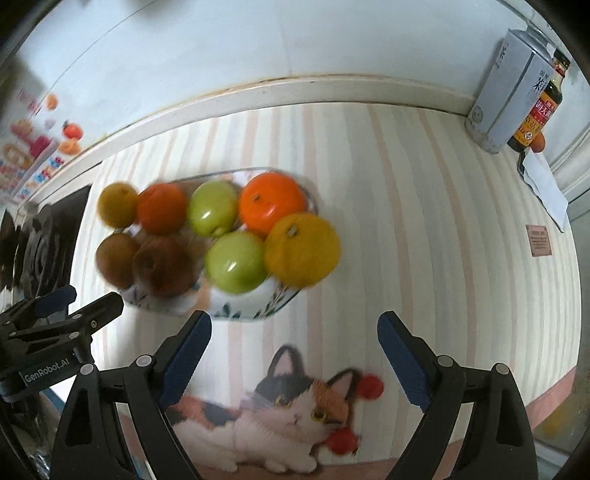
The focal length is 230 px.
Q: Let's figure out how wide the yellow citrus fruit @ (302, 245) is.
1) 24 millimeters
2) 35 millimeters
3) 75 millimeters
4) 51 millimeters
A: 4
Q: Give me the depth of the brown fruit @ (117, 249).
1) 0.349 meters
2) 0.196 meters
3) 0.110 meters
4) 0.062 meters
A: 2
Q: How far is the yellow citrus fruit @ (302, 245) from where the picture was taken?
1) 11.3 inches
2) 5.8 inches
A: 2
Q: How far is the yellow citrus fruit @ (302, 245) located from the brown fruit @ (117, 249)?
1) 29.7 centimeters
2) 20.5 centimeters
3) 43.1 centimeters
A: 2
